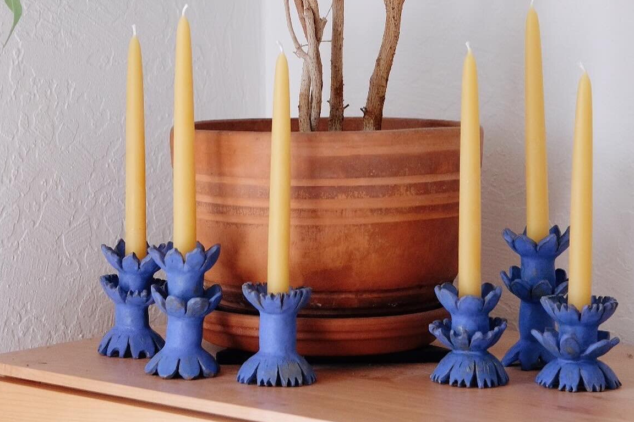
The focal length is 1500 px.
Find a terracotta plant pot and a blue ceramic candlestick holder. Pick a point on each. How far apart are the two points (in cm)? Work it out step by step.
Terracotta plant pot: pixel (334, 228), depth ≈ 137.4 cm
Blue ceramic candlestick holder: pixel (533, 292), depth ≈ 139.4 cm
Offset across the image ≈ 19.5 cm
Depth offset = 139.4 − 137.4 = 2.0 cm
Straight-line distance = √(offset across the image² + depth offset²) = √(19.5² + 2.0²) = 19.6 cm
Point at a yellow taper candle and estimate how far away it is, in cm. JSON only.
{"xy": [469, 184], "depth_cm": 133.1}
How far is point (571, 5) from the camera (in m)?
1.64
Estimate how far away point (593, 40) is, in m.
1.62
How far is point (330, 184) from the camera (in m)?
1.37
